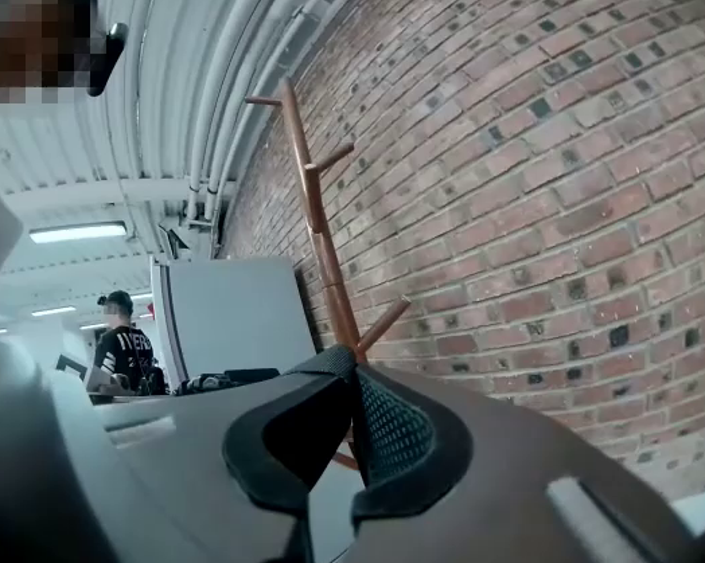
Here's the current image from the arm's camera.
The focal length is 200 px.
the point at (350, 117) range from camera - 0.580 m
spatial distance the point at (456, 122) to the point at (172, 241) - 3.196 m
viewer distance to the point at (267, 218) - 1.206 m
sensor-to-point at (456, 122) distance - 0.354 m
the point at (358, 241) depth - 0.647 m
